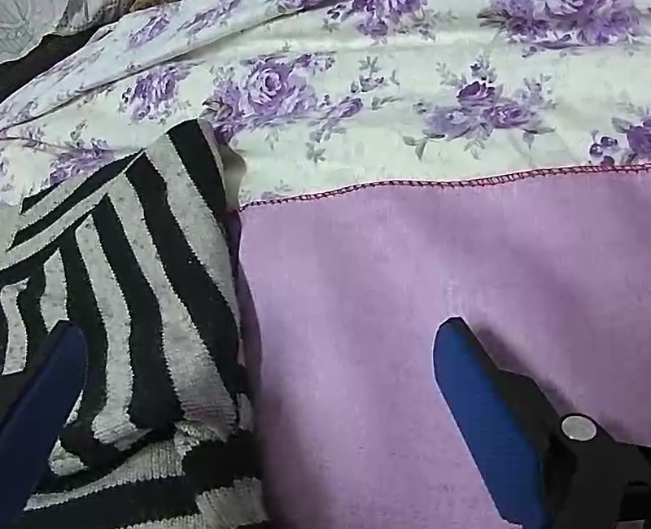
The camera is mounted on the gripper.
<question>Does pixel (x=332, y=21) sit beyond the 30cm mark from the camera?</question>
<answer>nope</answer>
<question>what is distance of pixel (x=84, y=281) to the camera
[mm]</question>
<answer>The range from the camera to pixel (x=84, y=281) is 213mm.</answer>
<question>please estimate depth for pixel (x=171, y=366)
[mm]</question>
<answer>Relative to the camera, pixel (x=171, y=366) sits at a depth of 148mm.</answer>
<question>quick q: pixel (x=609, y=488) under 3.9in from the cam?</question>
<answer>yep</answer>
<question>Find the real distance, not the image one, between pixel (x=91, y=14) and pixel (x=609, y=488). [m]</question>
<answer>Measured point to point, pixel (x=91, y=14) and pixel (x=609, y=488) are 0.614m apart.</answer>
